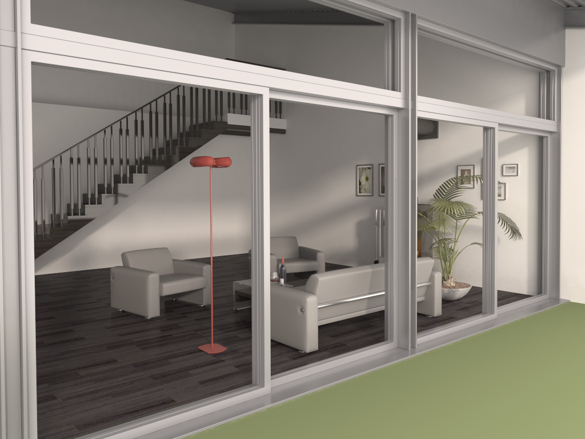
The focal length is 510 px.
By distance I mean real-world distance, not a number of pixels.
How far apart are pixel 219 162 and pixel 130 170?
560 centimetres

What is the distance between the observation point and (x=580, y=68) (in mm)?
6490

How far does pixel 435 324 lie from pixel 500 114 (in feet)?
8.03

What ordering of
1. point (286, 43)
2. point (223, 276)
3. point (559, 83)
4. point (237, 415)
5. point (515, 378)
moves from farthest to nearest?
point (286, 43) > point (223, 276) > point (559, 83) > point (515, 378) > point (237, 415)

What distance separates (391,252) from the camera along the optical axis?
4.68 metres

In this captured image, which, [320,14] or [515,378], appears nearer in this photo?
[515,378]

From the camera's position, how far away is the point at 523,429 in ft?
10.3

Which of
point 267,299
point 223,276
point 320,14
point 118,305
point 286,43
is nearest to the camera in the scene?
point 267,299

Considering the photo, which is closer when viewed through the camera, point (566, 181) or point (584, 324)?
point (584, 324)

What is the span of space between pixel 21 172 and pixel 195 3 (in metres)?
10.3

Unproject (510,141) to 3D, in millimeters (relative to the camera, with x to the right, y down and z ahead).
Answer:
(3105, -832, 7211)

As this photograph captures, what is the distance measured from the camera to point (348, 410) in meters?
3.42

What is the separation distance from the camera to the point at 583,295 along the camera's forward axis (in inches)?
256

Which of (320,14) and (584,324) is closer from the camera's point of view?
(584,324)

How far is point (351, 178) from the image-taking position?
961 centimetres

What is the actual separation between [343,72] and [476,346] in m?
6.29

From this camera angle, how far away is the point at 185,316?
5919 mm

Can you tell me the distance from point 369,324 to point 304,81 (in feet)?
9.66

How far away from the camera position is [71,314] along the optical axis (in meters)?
6.08

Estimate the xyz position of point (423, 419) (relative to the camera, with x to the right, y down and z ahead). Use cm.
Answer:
(85, 142, 328)

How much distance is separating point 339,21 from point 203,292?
6.06 m

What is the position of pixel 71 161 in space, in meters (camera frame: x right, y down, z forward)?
(-3.60, -0.62, 8.23)

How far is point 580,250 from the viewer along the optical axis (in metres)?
6.52
